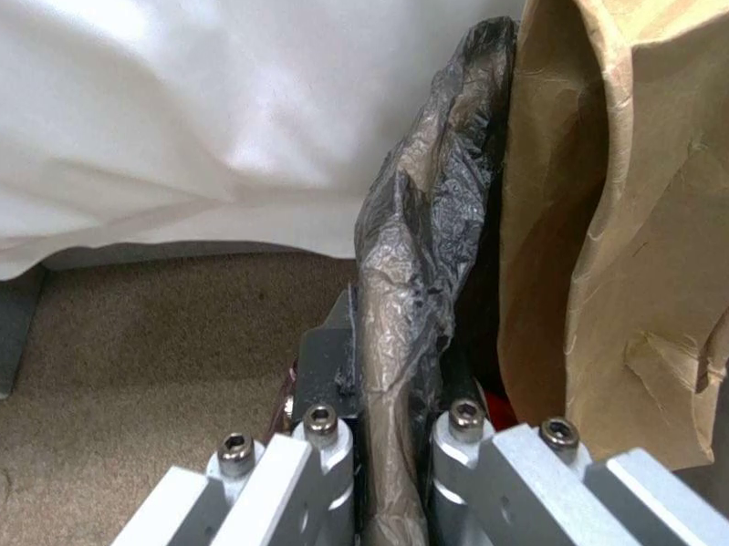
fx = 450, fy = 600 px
**Give the range difference of pixel column 286, row 185 relative to pixel column 293, row 492. Tell me briefly.**
by 14.5 cm

**Calculate the distance from the dark liner located at column 411, row 314 to pixel column 445, row 404. Tell me briefly.**
My estimate is 1.8 cm.

**For this image, determine the depth of the dark liner located at column 411, row 314. Tell me briefly.**
Estimated at 10.9 cm.

